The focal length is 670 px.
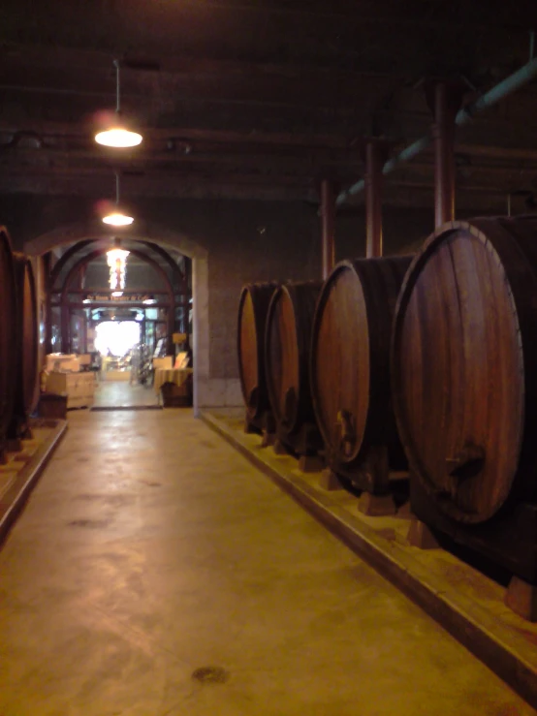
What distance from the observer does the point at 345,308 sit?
4.20 m

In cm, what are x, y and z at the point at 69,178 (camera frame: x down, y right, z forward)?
(-256, -284, 962)

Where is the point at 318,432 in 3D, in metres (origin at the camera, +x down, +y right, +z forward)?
(0.58, 0.38, 5.20)

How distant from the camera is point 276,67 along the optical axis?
20.5 feet

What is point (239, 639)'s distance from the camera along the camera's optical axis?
8.66ft

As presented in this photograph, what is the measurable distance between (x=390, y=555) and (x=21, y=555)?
77.7 inches

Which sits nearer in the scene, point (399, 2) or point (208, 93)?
point (399, 2)

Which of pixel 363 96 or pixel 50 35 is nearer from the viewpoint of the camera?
pixel 50 35

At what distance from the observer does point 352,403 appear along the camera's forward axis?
4.07 m

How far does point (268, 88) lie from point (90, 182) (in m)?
3.93

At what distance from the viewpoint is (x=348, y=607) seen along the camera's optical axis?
2.95m

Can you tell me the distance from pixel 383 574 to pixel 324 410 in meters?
1.47

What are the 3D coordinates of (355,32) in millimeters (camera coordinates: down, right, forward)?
(-2857, 761, 5922)

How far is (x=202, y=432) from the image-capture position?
855cm

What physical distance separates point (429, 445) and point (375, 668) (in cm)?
105

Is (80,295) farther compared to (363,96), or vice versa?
(80,295)

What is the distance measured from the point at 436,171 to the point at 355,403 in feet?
12.1

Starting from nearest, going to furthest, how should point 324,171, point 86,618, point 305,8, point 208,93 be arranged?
point 86,618
point 305,8
point 208,93
point 324,171

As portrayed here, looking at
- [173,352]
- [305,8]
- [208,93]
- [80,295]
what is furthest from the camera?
[80,295]

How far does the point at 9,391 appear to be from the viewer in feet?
18.0

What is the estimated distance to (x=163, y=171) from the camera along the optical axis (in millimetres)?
9469

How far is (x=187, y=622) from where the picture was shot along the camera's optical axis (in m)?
2.80

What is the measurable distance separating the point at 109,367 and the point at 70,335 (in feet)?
47.6
